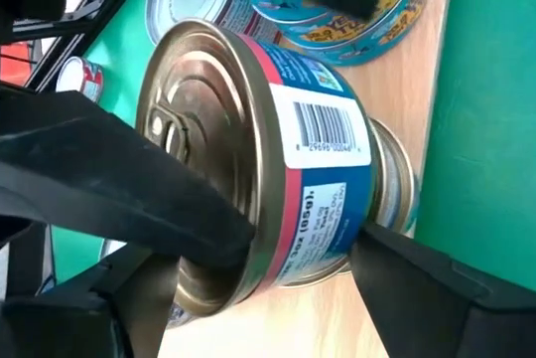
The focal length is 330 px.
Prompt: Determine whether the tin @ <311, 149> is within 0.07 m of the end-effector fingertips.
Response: yes

